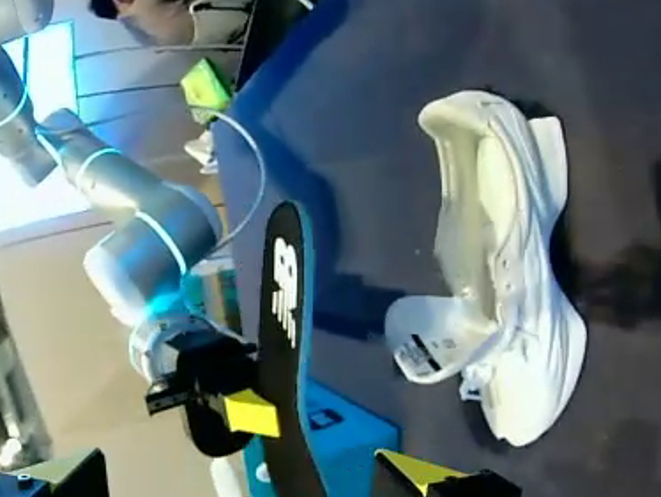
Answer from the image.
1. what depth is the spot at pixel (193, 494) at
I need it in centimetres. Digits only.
200.3
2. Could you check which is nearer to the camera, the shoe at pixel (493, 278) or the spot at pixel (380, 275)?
shoe at pixel (493, 278)
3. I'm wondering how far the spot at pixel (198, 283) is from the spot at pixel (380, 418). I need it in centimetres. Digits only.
134.5
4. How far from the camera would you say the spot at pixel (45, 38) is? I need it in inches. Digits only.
45.3
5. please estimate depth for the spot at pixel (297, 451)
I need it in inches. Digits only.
7.5
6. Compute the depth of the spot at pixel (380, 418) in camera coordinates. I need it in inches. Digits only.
20.6
